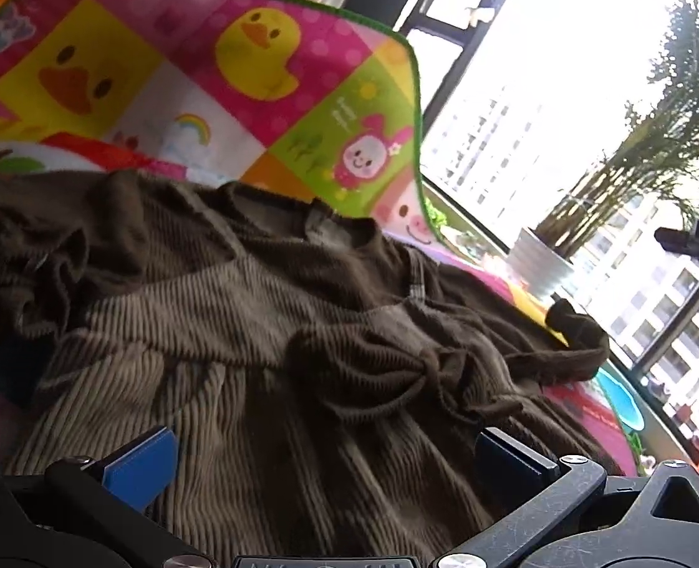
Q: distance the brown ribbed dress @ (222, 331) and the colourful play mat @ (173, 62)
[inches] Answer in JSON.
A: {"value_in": 17.9}
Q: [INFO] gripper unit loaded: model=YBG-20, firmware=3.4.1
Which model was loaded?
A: YBG-20
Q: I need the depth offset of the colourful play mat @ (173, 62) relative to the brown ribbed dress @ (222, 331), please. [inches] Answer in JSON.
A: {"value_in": 11.7}
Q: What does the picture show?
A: A gripper's view of a piece of brown clothing laid out on a bright cartoon mat near a window.
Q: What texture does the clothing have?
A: Ribbed, like corduroy
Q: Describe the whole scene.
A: A brown corduroy garment with a bow is spread out on a colourful mat with cartoon animals, with the two jaws of a gripper in the foreground. To the right, a potted plant stands by a bright window. Tall buildings are visible outside.
